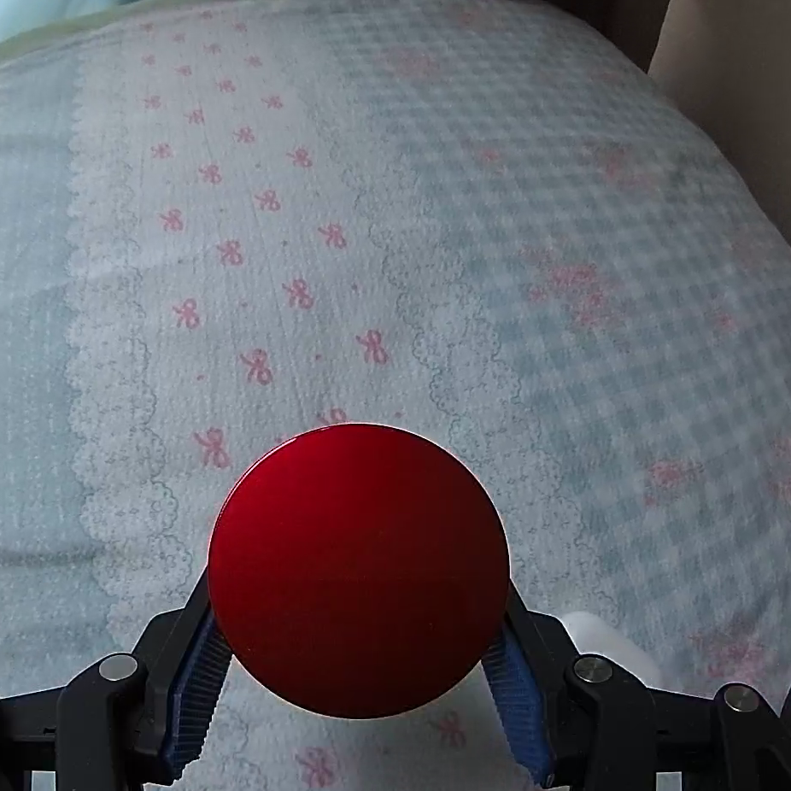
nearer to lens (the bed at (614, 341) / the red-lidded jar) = The red-lidded jar
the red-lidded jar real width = 0.053 metres
